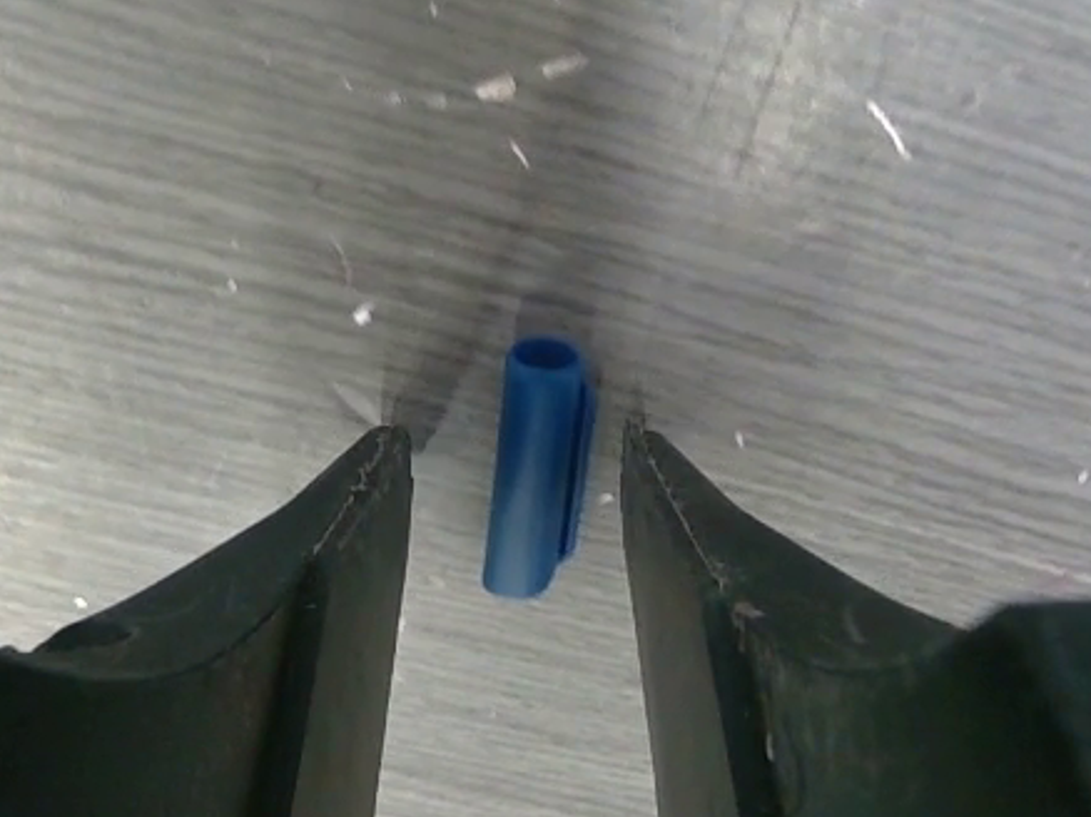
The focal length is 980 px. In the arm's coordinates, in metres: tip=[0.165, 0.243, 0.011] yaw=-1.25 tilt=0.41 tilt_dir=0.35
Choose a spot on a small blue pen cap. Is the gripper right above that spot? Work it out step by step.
Small blue pen cap: pixel (549, 399)
Spot straight below the gripper: (508, 442)
Error right in the image ≈ 0.006 m
Error up in the image ≈ 0.011 m
Image right, in the arm's axes = (cos(yaw), sin(yaw)) = (cos(-1.25), sin(-1.25)) = (0.315, -0.949)
Image up, in the arm's axes = (-sin(yaw), cos(yaw)) = (0.949, 0.315)
Move = error right × image right + error up × image up = 0.006 × (0.315, -0.949) + 0.011 × (0.949, 0.315) = (0.012, -0.002) m
New position = tip + move = (0.165, 0.243) + (0.012, -0.002) = (0.177, 0.241) m
Length of the move = √(0.012² + (-0.002)²) = 0.012 m
Lined up (within 0.02 m)? 0.012 < 0.02, so yes
